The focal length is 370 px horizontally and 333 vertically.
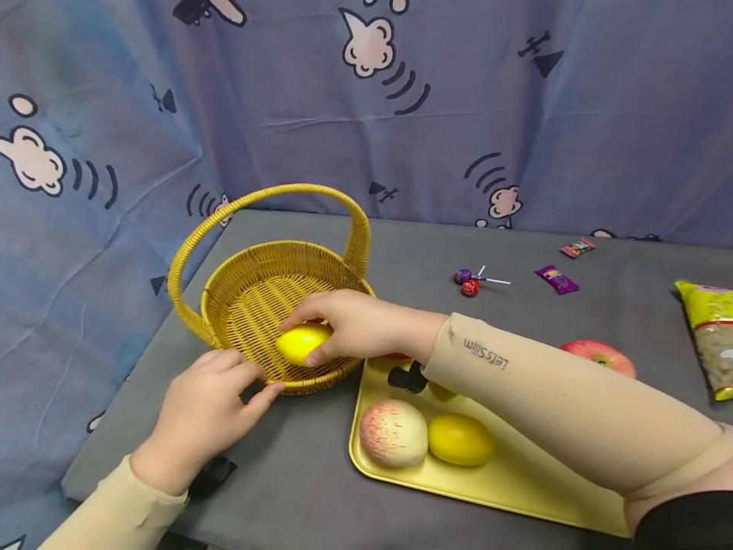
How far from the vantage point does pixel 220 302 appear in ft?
1.812

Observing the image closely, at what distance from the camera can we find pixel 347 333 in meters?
0.372

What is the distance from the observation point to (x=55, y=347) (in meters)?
0.376

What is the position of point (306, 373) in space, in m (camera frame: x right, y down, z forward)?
(-0.085, 0.154, 0.508)

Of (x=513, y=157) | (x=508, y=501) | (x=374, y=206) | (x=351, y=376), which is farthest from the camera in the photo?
(x=374, y=206)

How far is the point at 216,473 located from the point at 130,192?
16.74 inches

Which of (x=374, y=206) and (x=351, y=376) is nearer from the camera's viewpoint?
(x=351, y=376)

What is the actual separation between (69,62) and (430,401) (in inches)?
23.49

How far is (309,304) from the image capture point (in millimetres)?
402

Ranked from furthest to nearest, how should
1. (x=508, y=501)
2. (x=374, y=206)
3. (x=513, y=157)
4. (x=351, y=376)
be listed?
(x=374, y=206), (x=513, y=157), (x=351, y=376), (x=508, y=501)

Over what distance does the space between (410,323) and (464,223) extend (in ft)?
1.365

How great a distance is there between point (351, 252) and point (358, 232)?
0.162 ft

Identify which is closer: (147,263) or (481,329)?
(481,329)

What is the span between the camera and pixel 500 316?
1.912 ft

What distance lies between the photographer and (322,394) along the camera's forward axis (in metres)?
0.485

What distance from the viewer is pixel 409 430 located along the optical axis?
0.395 m

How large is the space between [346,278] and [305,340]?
0.507 feet

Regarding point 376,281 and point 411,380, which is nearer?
point 411,380

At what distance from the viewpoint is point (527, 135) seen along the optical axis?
0.564 metres

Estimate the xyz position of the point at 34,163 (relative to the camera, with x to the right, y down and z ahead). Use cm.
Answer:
(-35.1, -13.1, 34.4)

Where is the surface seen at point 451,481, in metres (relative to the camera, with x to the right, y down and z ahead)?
(0.092, 0.250, 0.415)

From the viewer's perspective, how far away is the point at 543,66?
1.625 ft

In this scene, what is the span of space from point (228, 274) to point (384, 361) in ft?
0.913
